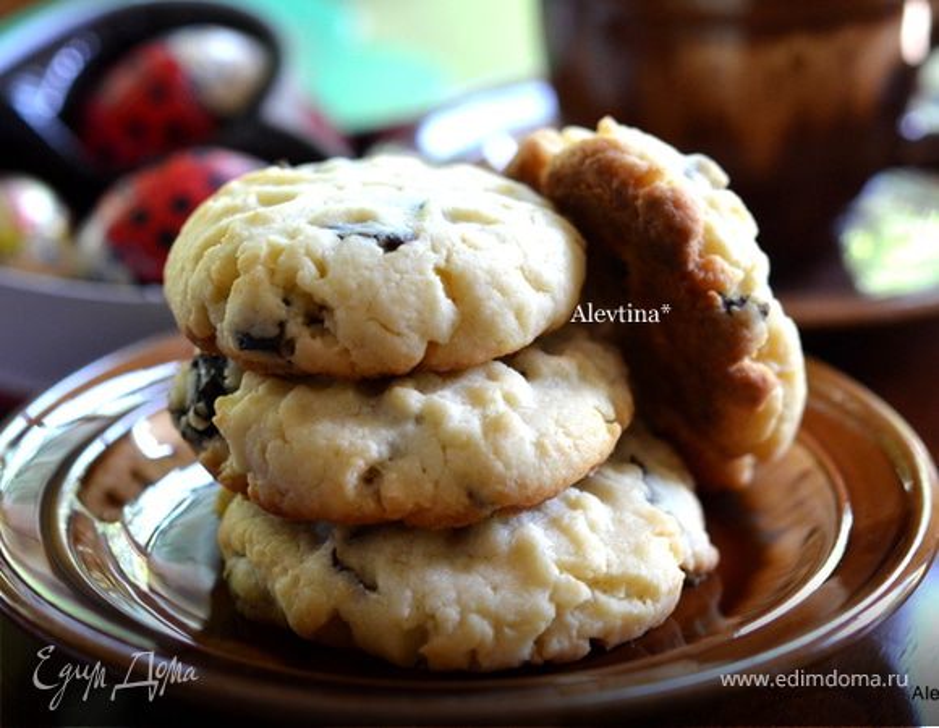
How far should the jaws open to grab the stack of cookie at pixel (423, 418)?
6.8 cm

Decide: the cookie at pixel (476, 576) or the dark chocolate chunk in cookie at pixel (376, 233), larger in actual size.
the cookie

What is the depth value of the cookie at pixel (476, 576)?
27.1 cm

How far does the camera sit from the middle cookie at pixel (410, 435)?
27.0 cm

